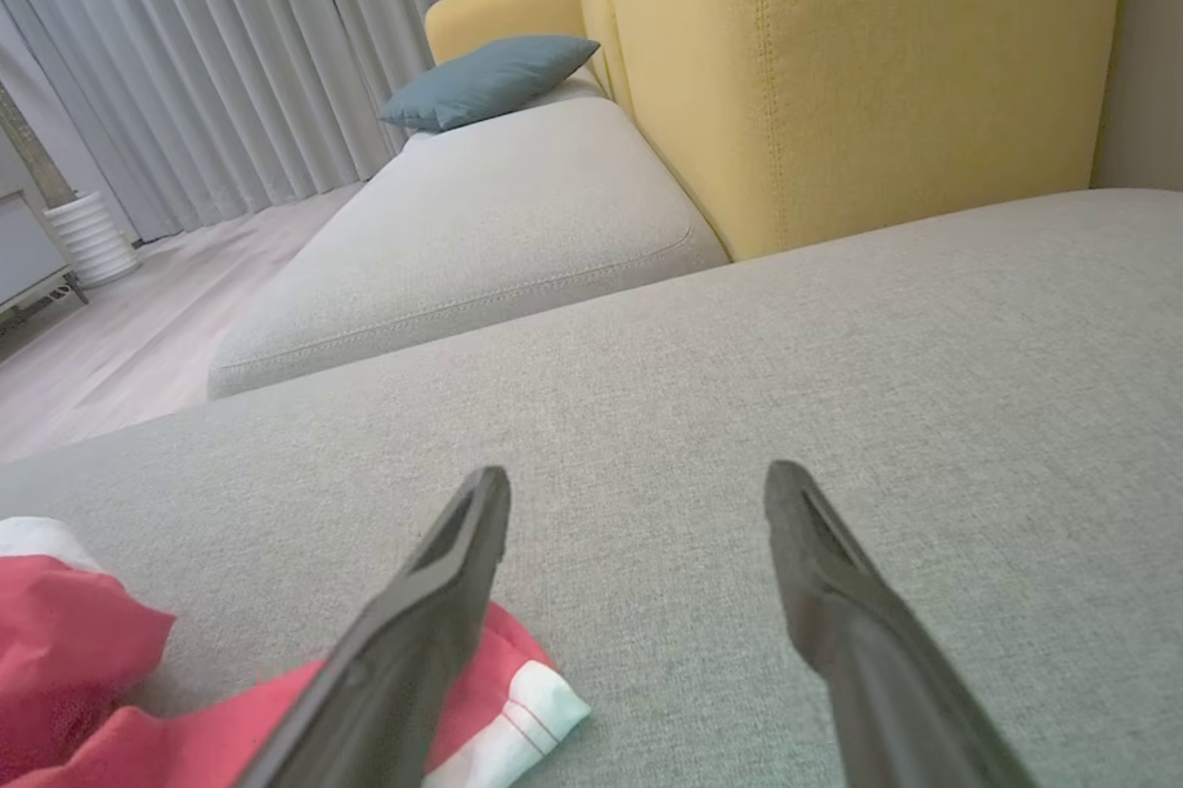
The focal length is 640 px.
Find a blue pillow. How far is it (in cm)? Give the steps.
Pixel: (480, 84)
Edges: (393, 124), (585, 38)
Apparent size = sqrt((585 - 393)**2 + (124 - 38)**2) = 210 px
Real size ~ 54.3 cm
Distance = focal length * real size / apparent size = 640 * 54.3 / 210 = 165.5 cm
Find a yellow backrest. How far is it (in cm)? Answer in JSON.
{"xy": [852, 65], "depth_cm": 47.2}
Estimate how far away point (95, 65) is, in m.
3.054
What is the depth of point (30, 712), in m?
0.169
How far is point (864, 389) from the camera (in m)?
0.268
